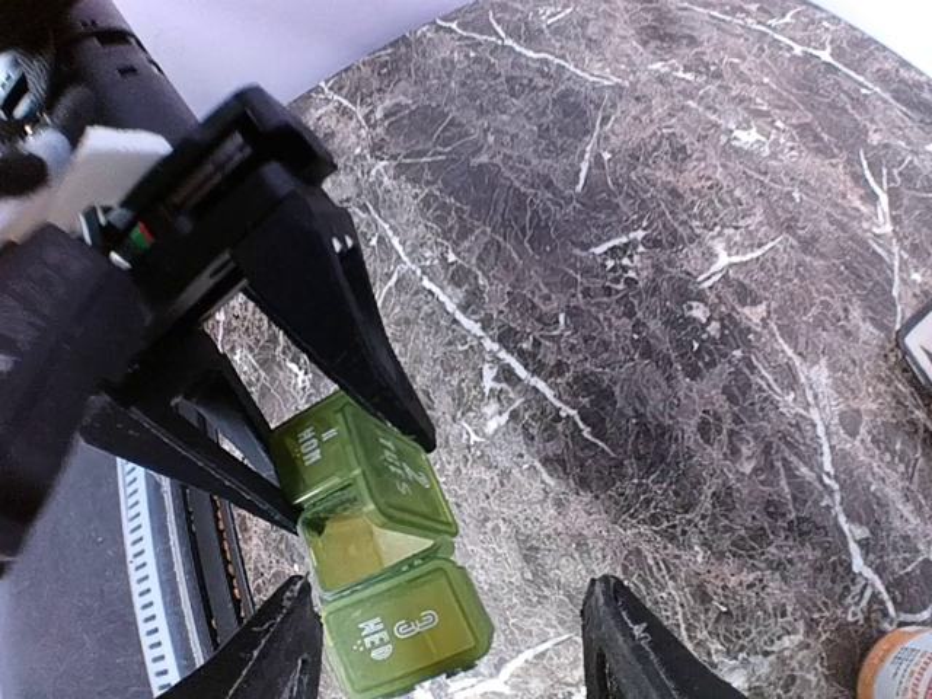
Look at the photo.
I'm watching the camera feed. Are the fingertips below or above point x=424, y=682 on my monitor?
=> above
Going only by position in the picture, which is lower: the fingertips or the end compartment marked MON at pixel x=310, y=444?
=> the fingertips
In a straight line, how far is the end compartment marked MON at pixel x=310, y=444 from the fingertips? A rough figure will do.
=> 0.07 m
